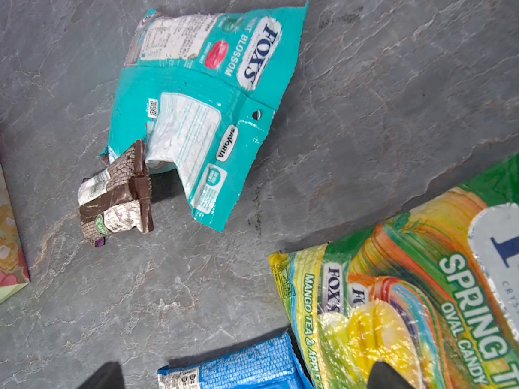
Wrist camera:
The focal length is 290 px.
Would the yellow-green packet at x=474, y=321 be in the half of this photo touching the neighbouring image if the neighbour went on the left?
no
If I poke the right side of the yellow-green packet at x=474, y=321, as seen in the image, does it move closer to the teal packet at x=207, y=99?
yes
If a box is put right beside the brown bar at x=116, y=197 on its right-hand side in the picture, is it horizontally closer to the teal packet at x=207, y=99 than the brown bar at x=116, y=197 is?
yes
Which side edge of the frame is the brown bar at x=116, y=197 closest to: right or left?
left
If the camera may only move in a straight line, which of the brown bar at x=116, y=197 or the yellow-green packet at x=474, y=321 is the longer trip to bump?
the brown bar
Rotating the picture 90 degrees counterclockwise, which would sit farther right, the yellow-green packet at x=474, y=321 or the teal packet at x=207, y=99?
the yellow-green packet
